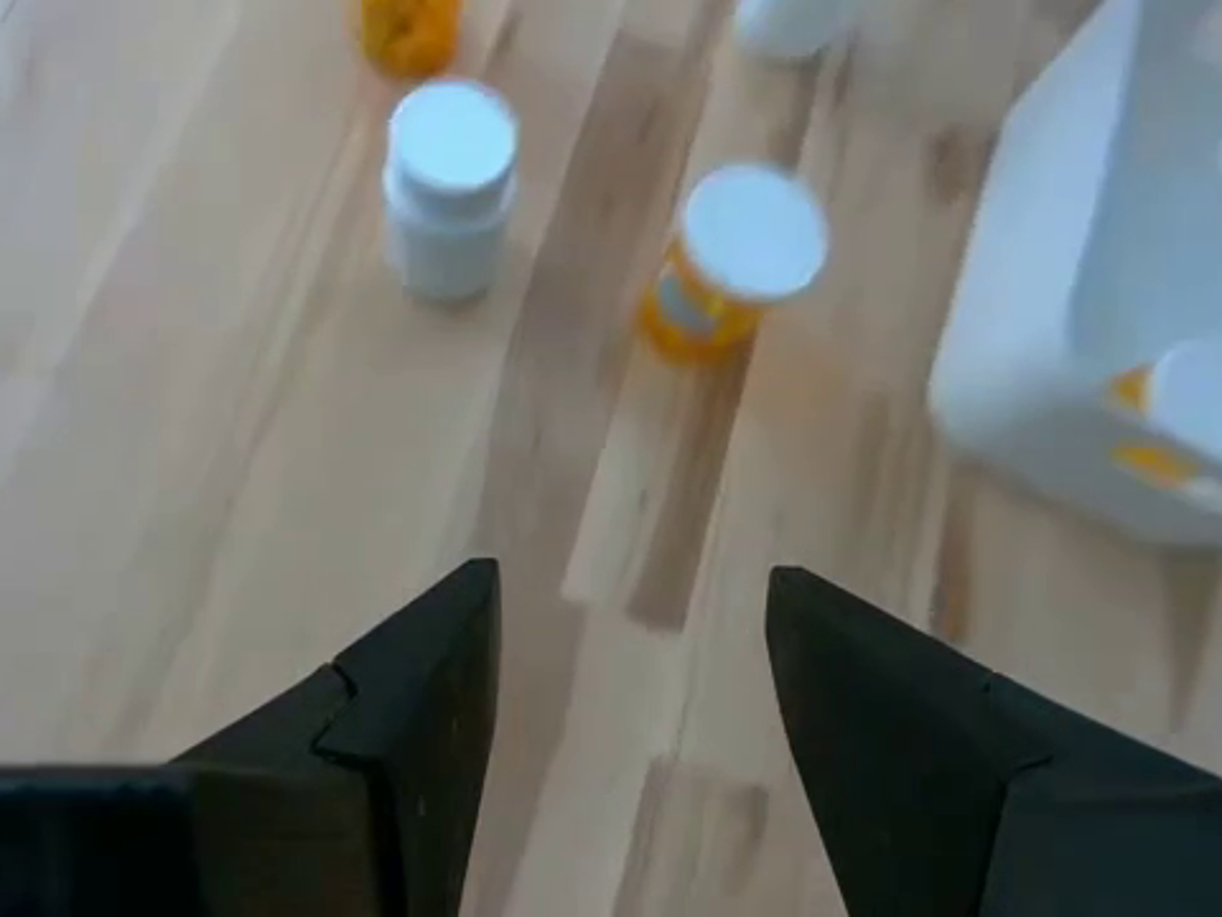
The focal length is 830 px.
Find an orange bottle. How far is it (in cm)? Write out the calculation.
Position in the image: (393, 49)
Opposite edges: (357, 39), (456, 39)
Apparent size = 456 - 357 = 99 px
Real size ≈ 3.7 cm
Distance = focal length · real size / apparent size = 830 · 3.7 / 99 = 31.0 cm
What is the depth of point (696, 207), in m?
0.250
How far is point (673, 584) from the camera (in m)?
0.286
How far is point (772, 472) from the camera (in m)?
0.303
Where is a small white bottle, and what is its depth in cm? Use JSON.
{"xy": [454, 138], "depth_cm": 23.5}
